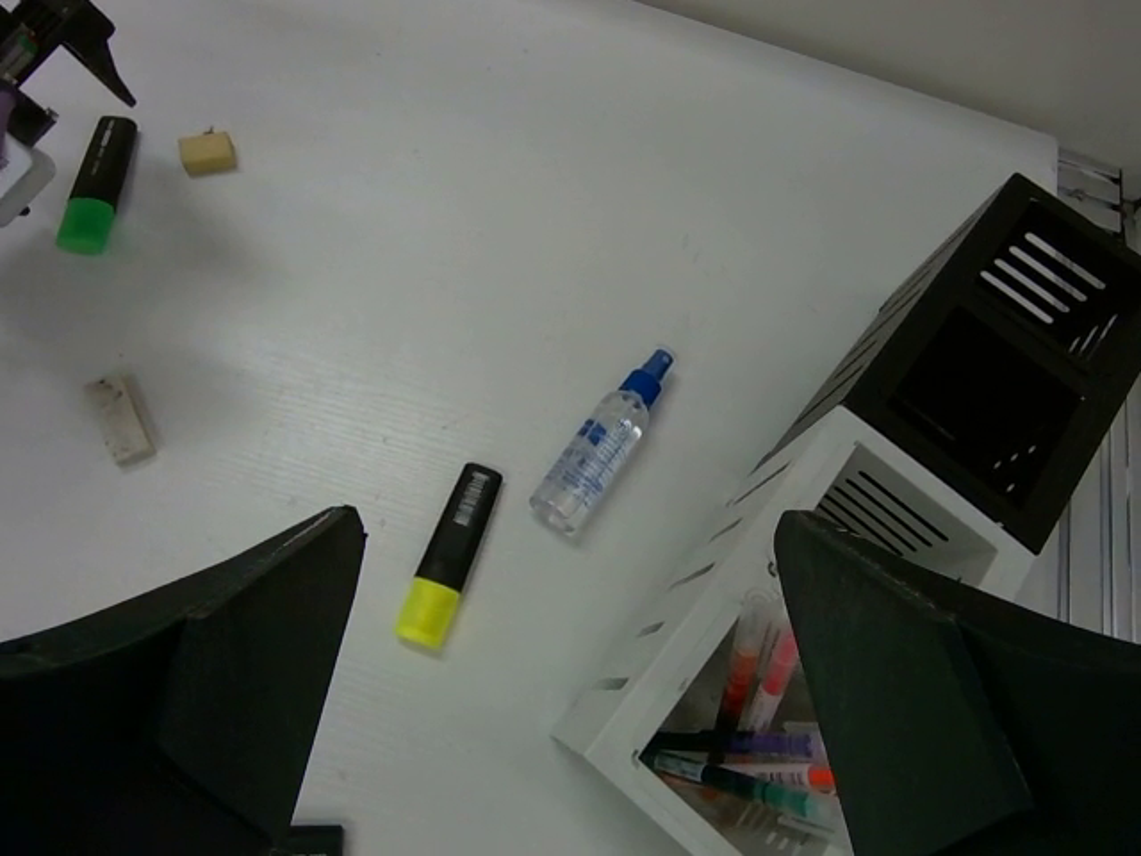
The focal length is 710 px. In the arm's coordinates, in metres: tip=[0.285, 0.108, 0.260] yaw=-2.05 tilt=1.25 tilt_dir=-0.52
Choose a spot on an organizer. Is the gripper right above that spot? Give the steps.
Organizer: at (949, 396)
Going straight down, the gripper lands at: (518, 640)
Offset right in the picture ≈ 0.232 m
Offset up in the picture ≈ 0.125 m
Picture right, in the arm's axes = (cos(yaw), sin(yaw)) = (cos(-2.05), sin(-2.05)) = (-0.461, -0.887)
Picture up, in the arm's axes = (-sin(yaw), cos(yaw)) = (0.887, -0.461)
Move = offset right * picture right + offset up * picture up = 0.232 * (-0.461, -0.887) + 0.125 * (0.887, -0.461) = (0.004, -0.263) m
Target = tip + move = (0.285, 0.108) + (0.004, -0.263) = (0.289, -0.155) m
Distance to move = sqrt(0.004^2 + (-0.263)^2) = 0.263 m
Lined up (within 0.02 m)? 0.263 >= 0.02, so no
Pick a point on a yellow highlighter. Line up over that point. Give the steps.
Yellow highlighter: at (450, 557)
Going straight down, the gripper lands at: (518, 640)
Offset right in the picture ≈ -0.039 m
Offset up in the picture ≈ 0.042 m
Picture right, in the arm's axes = (cos(yaw), sin(yaw)) = (cos(-2.05), sin(-2.05)) = (-0.461, -0.887)
Picture up, in the arm's axes = (-sin(yaw), cos(yaw)) = (0.887, -0.461)
Move = offset right * picture right + offset up * picture up = -0.039 * (-0.461, -0.887) + 0.042 * (0.887, -0.461) = (0.055, 0.015) m
Target = tip + move = (0.285, 0.108) + (0.055, 0.015) = (0.340, 0.123) m
Distance to move = sqrt(0.055^2 + 0.015^2) = 0.057 m
Lined up before the move (within 0.02 m)? 0.057 >= 0.02, so no
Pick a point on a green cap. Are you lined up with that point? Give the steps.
Green cap: at (84, 230)
Going straight down, the gripper lands at: (518, 640)
Offset right in the picture ≈ -0.278 m
Offset up in the picture ≈ 0.238 m
Picture right, in the arm's axes = (cos(yaw), sin(yaw)) = (cos(-2.05), sin(-2.05)) = (-0.461, -0.887)
Picture up, in the arm's axes = (-sin(yaw), cos(yaw)) = (0.887, -0.461)
Move = offset right * picture right + offset up * picture up = -0.278 * (-0.461, -0.887) + 0.238 * (0.887, -0.461) = (0.339, 0.137) m
Target = tip + move = (0.285, 0.108) + (0.339, 0.137) = (0.624, 0.245) m
Distance to move = sqrt(0.339^2 + 0.137^2) = 0.366 m
Lined up (within 0.02 m)? 0.366 >= 0.02, so no
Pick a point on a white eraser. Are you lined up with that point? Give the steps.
White eraser: at (125, 432)
Going straight down, the gripper lands at: (518, 640)
Offset right in the picture ≈ -0.226 m
Offset up in the picture ≈ 0.108 m
Picture right, in the arm's axes = (cos(yaw), sin(yaw)) = (cos(-2.05), sin(-2.05)) = (-0.461, -0.887)
Picture up, in the arm's axes = (-sin(yaw), cos(yaw)) = (0.887, -0.461)
Move = offset right * picture right + offset up * picture up = -0.226 * (-0.461, -0.887) + 0.108 * (0.887, -0.461) = (0.200, 0.151) m
Target = tip + move = (0.285, 0.108) + (0.200, 0.151) = (0.485, 0.259) m
Distance to move = sqrt(0.200^2 + 0.151^2) = 0.251 m
Lined up (within 0.02 m)? 0.251 >= 0.02, so no
